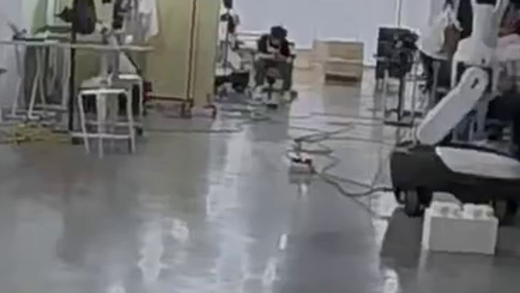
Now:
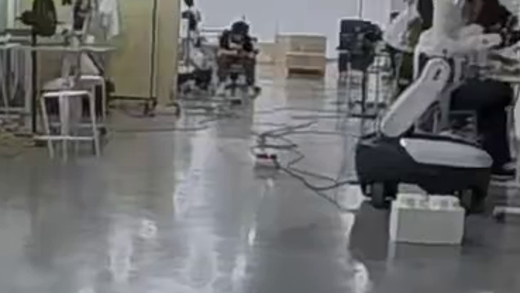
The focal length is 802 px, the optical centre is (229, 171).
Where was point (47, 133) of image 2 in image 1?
[83, 130]
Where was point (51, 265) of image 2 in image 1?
[82, 261]
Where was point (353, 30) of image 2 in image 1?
[390, 37]
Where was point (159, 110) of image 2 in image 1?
[196, 111]
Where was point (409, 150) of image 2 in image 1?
[444, 158]
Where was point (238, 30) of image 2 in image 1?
[276, 34]
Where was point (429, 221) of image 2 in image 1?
[462, 231]
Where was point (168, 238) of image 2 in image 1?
[200, 239]
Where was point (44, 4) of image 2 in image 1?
[84, 2]
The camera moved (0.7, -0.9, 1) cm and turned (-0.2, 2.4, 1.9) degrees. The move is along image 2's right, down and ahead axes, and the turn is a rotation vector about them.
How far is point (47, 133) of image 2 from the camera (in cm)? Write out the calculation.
In image 1: (83, 130)
Lens distortion: small
Corrected for the turn = (83, 130) rotated by (0.2, -2.4, -1.9) degrees = (47, 132)
Parallax in y = 132 - 133 = -1 px, too small to triangulate
Depth: about 555.9 cm
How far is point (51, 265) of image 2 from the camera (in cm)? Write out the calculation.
In image 1: (82, 261)
Lens distortion: small
Corrected for the turn = (82, 261) rotated by (0.2, -2.4, -1.9) degrees = (50, 264)
Parallax in x = 50 - 51 = -1 px, too small to triangulate
Depth: about 309.6 cm
